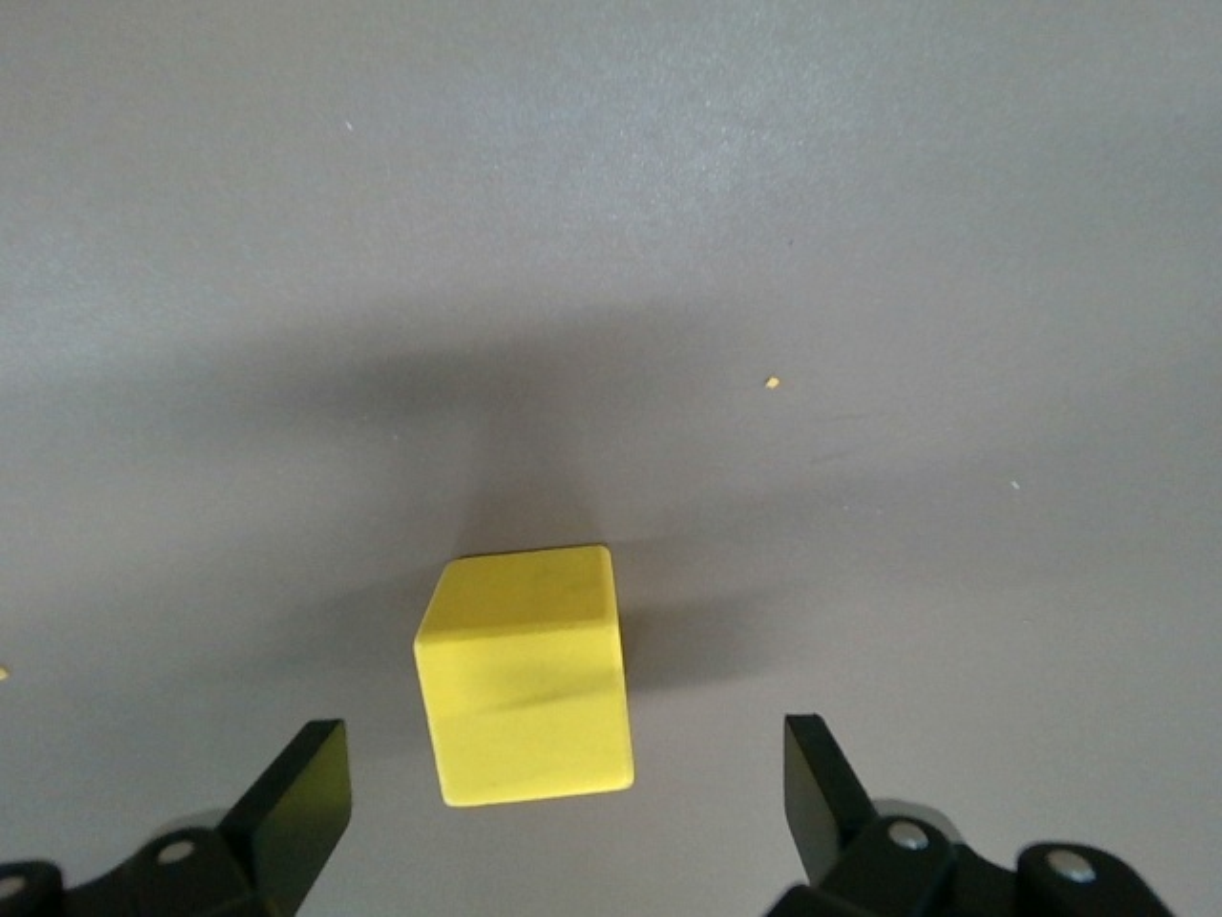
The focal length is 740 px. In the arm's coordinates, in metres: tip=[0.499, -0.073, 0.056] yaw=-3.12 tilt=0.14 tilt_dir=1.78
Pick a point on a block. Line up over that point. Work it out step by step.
Block: at (526, 673)
Spot straight below the gripper: (569, 676)
Error right in the image ≈ -0.011 m
Error up in the image ≈ 0.001 m
Image right, in the arm's axes = (cos(yaw), sin(yaw)) = (cos(-3.12), sin(-3.12)) = (-1.000, -0.022)
Image up, in the arm's axes = (-sin(yaw), cos(yaw)) = (0.022, -1.000)
Move = error right × image right + error up × image up = -0.011 × (-1.000, -0.022) + 0.001 × (0.022, -1.000) = (0.011, -0.001) m
Goal = tip + move = (0.499, -0.073) + (0.011, -0.001) = (0.510, -0.074) m
Distance to move = √(0.011² + (-0.001)²) = 0.011 m
Lined up to begin with (within 0.02 m)? 0.011 < 0.02, so yes
